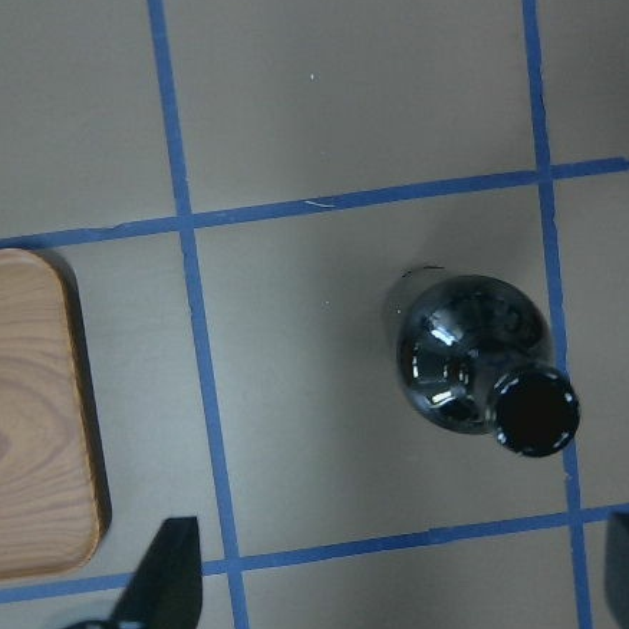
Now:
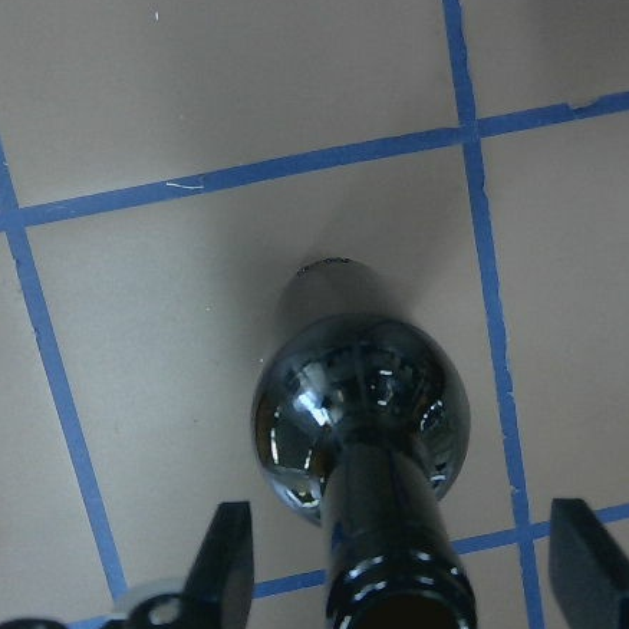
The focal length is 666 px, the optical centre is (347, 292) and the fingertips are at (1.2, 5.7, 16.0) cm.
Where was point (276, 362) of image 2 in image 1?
[410, 315]
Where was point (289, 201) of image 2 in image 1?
[399, 220]
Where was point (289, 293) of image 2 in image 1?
[396, 291]
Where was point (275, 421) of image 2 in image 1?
[415, 353]
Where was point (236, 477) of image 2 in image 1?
[339, 443]
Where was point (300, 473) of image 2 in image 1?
[437, 381]
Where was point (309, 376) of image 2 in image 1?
[438, 318]
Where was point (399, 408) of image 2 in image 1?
[509, 333]
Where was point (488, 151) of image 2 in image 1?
[559, 190]
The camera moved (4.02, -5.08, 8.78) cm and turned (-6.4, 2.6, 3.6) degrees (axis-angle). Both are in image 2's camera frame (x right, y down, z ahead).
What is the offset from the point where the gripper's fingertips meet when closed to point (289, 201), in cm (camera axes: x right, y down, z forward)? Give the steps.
Same point in image 1: (399, 220)
Lens distortion: small
Without the rotation = (399, 220) rotated by (6.4, -2.6, -3.6) degrees = (362, 142)
Shift in x = 362 − 289 = 73 px
Pixels from centre = 362 − 347 = 15 px
Depth = (focal length × move right − pixels from centre × move ahead) / shift = (666 × 4.02 − 15 × 8.78) / 73 = (2677.32 − 131.7) / 73 = 2545.62 / 73 = 34.9 cm
Right of the camera = (x − centre x) × depth / focal length = (289 − 347) × 34.9 / 666 = -3.0 cm
Down from the camera = (y − centre y) × depth / focal length = (201 − 292) × 34.9 / 666 = -4.8 cm
From the fingertips = (right, down, depth) − fingertips = (-3.0, -4.8, 34.9) − (1.2, 5.7, 16.0) = (-4.2, -10.5, 18.9) cm
Between the fingers? no
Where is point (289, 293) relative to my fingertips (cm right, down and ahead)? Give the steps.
Same point in image 1: (396, 291)
Lens distortion: small
Without the rotation = (396, 291) rotated by (6.4, -2.6, -3.6) degrees = (363, 214)
Shift in y = 214 − 293 = -79 px
Pixels from centre = 214 − 292 = -78 px
Depth = (focal length × move down − pixels from centre × move ahead) / shift = (666 × (-5.08) − (-78) × 8.78) / (-79) = (-3383.28 − (-684.84)) / (-79) = -2698.44 / (-79) = 34.2 cm
Right of the camera = (x − centre x) × depth / focal length = (289 − 347) × 34.2 / 666 = -3.0 cm
Down from the camera = (y − centre y) × depth / focal length = (293 − 292) × 34.2 / 666 = 0.1 cm
From the fingertips = (right, down, depth) − fingertips = (-3.0, 0.1, 34.2) − (1.2, 5.7, 16.0) = (-4.2, -5.6, 18.2) cm
Between the fingers? no
